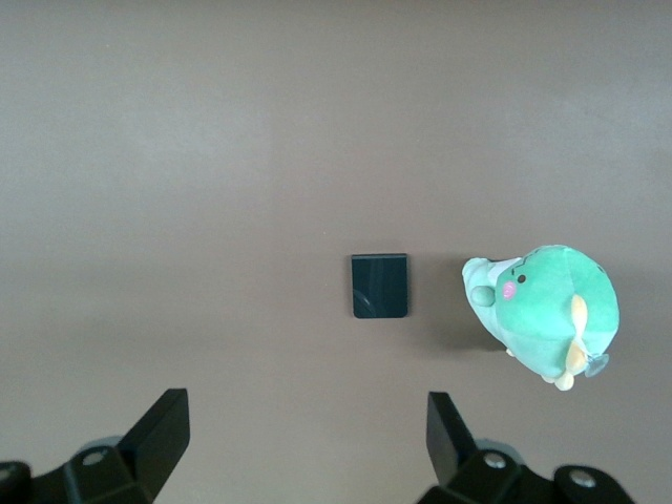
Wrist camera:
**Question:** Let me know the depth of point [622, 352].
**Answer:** 0.523 m from the camera.

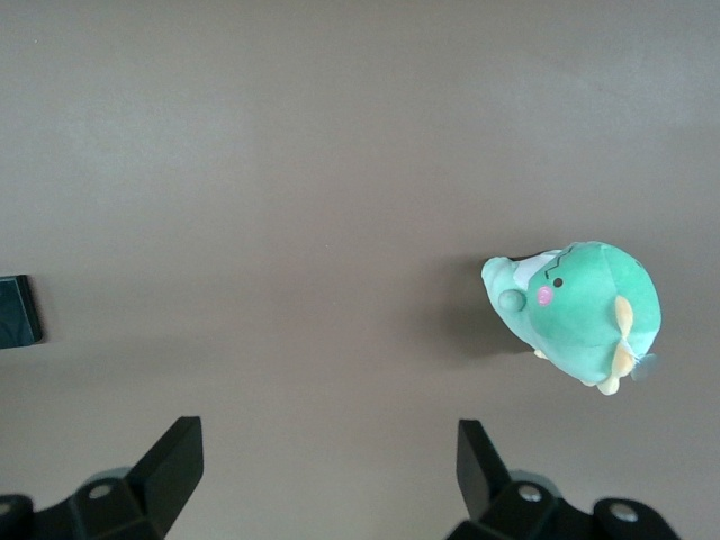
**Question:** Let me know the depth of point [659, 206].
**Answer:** 0.508 m from the camera.

